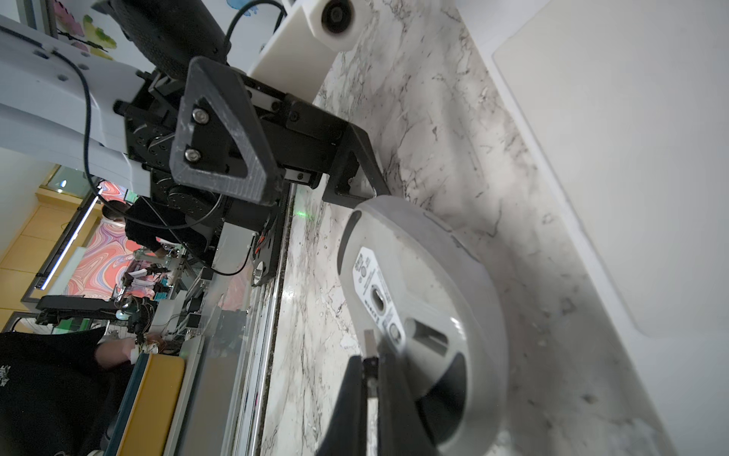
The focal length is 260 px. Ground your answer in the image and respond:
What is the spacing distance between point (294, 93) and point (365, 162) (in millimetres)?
61

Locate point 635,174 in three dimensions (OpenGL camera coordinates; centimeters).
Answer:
(8.3, 1.5, -7.9)

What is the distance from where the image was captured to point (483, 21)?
0.506ft

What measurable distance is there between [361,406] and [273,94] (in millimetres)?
162

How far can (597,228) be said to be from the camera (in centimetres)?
8.2

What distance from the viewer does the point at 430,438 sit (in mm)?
78

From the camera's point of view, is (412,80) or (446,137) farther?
(412,80)

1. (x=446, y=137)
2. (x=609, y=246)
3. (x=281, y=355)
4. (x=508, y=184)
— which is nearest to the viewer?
(x=609, y=246)

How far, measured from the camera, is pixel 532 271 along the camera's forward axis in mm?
100

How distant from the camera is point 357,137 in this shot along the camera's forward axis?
0.590 ft

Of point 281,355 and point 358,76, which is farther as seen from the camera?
point 358,76

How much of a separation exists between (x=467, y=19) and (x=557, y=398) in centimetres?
19.6

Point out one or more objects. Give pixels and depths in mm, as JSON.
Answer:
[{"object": "wireless mouse receiver", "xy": [370, 343], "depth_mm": 94}]

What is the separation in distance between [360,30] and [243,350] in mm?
347

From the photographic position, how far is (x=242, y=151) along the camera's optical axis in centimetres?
11.9

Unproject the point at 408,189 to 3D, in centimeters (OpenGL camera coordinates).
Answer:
(2.9, 2.4, -17.4)

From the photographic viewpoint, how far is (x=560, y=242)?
96 millimetres

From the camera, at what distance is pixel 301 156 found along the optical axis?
18.3cm
